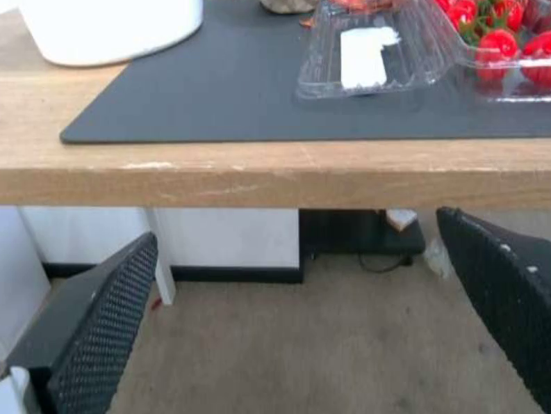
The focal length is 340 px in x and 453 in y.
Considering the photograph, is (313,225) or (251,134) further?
(313,225)

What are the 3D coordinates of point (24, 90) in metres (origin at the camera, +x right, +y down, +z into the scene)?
(-0.236, -0.083, 0.309)

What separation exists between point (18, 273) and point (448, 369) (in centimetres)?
127.7

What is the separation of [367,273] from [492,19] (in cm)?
91.8

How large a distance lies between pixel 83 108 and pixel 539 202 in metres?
0.320

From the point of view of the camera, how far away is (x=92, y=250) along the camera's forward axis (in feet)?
3.694

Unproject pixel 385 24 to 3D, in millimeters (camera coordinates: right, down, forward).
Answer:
(112, -139, 344)

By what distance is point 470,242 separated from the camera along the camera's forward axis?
0.101 m

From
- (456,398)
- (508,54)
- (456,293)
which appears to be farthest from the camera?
(456,293)

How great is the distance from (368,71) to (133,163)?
184 millimetres

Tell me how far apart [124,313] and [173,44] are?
1.023 ft

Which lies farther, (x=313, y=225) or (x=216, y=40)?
(x=313, y=225)

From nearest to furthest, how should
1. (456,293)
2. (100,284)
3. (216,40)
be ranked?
(100,284) < (216,40) < (456,293)

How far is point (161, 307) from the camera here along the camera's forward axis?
3.570 feet

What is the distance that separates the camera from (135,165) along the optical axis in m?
0.208

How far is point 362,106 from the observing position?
24.0cm

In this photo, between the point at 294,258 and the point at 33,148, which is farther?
the point at 294,258

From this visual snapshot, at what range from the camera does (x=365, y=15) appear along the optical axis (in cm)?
37.5

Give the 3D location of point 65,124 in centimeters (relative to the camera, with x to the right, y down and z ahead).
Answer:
(-16.2, -4.8, 25.5)

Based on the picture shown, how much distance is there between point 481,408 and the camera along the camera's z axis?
851 millimetres

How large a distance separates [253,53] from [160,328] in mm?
869

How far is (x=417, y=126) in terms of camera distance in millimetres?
216

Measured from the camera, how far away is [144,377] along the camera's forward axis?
3.039 feet
